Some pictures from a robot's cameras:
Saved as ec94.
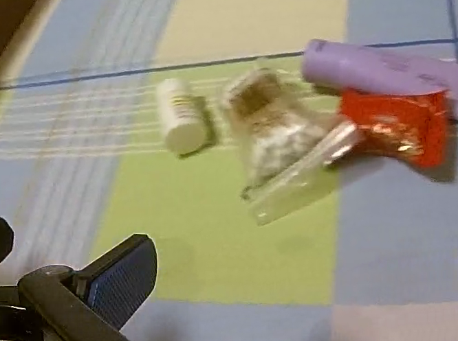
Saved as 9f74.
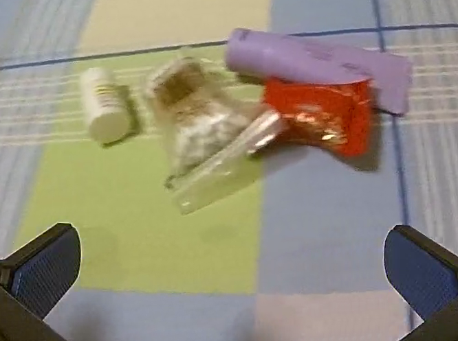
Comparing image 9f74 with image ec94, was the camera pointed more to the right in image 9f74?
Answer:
yes
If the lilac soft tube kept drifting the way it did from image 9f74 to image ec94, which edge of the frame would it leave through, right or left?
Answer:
right
